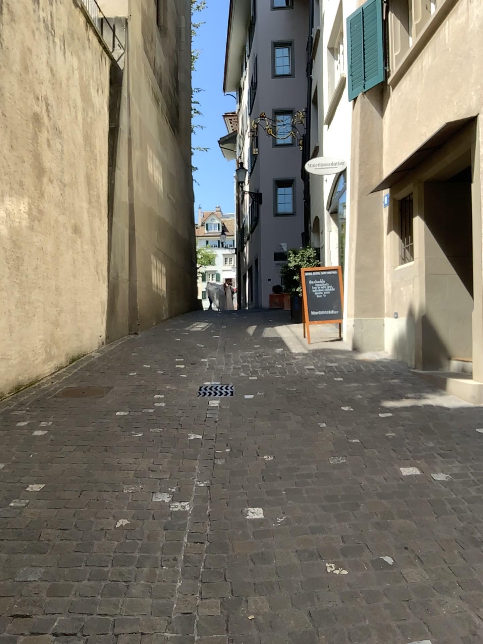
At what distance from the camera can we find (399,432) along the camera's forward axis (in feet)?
12.9

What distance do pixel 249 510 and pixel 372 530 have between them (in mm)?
644

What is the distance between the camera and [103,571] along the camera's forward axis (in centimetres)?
231

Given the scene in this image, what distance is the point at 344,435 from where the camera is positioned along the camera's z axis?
3.96 meters

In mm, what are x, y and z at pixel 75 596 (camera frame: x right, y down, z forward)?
(-663, 1096, 2150)

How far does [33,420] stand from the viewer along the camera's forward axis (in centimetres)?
432

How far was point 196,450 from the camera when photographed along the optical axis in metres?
3.75

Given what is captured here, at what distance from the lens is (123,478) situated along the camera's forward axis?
10.7 feet

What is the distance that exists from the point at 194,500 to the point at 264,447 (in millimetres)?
895

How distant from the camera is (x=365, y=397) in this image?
489 centimetres

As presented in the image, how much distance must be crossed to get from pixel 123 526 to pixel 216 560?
1.82 ft

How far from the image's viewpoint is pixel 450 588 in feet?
7.09

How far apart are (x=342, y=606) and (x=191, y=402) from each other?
116 inches

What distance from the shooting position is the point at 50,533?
2617mm

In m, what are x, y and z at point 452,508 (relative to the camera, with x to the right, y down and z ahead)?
(1.09, 0.97, 2.81)

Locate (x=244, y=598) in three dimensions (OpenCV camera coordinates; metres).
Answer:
(0.01, 1.11, 2.15)
